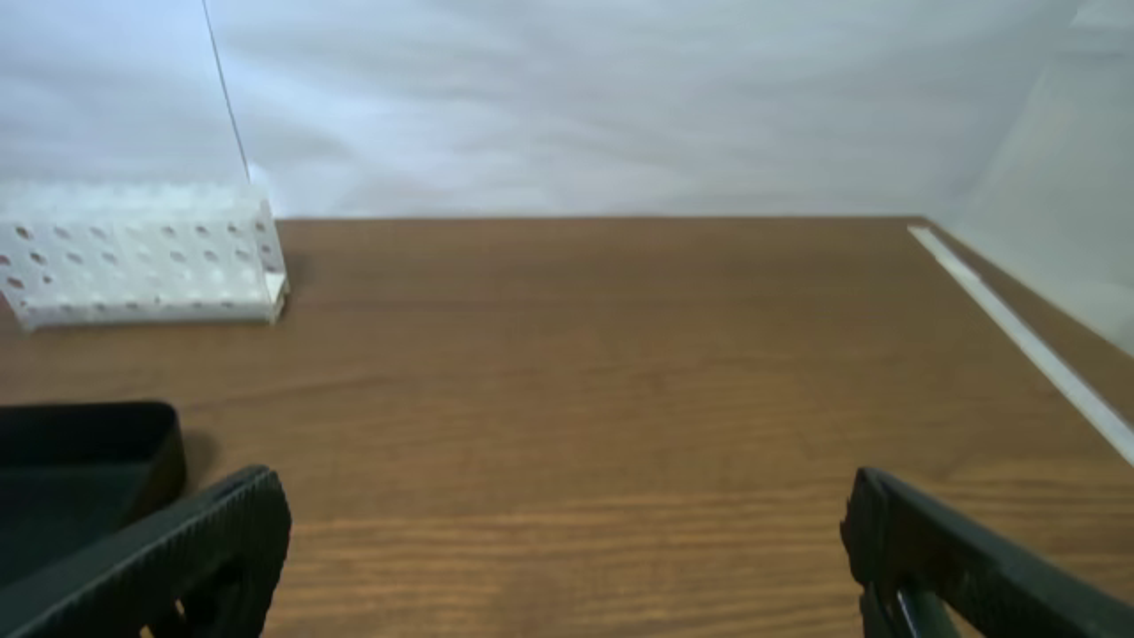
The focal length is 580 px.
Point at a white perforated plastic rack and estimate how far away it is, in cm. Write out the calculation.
Location: (124, 254)
Edge pixels: (143, 183), (143, 321)
Apparent span = 321 - 183 = 138 px
Physical span ≈ 10.4 cm
Distance = focal length · physical span / apparent span = 580 · 10.4 / 138 = 43.7 cm
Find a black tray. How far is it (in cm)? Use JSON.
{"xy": [93, 458], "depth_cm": 32.4}
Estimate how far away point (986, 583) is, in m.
0.066
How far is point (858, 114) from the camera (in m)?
0.626
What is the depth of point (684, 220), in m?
0.656
